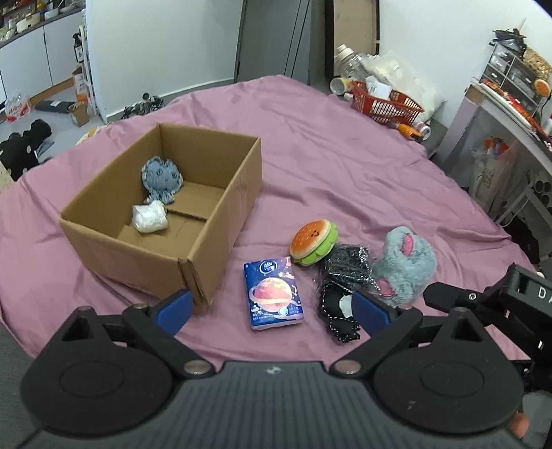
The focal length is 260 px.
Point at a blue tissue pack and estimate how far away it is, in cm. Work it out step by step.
Position in the image: (275, 303)
Endpoints: (248, 297), (296, 288)
Span in the image = sqrt((296 - 248)^2 + (297 - 288)^2) = 49 px
Actual span ≈ 4.9 cm
Distance = focal length * actual span / span in the image = 260 * 4.9 / 49 = 26.0 cm
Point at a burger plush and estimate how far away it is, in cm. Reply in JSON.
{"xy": [317, 237], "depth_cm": 27.5}
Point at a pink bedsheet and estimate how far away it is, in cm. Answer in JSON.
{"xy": [332, 164], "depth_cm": 42.9}
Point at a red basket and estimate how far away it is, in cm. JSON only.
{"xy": [401, 110], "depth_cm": 59.6}
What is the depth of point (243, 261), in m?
0.291
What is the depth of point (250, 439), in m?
0.037
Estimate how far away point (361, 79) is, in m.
0.694
